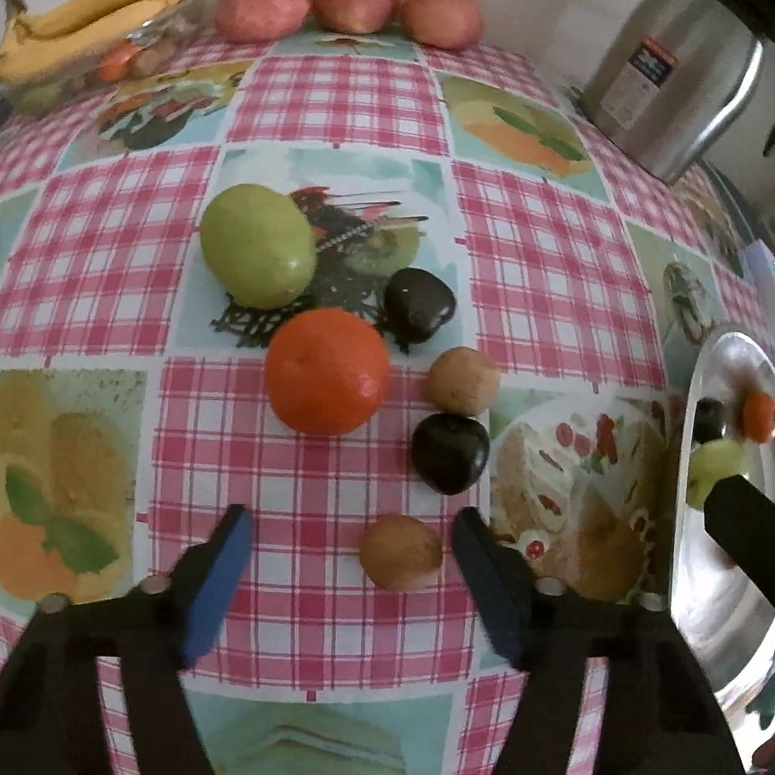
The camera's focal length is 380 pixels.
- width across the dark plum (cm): 2.6
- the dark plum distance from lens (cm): 11.2
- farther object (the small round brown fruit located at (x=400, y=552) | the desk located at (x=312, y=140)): desk
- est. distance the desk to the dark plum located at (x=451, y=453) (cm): 16.8
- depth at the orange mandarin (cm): 10.2
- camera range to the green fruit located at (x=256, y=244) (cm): 10.7
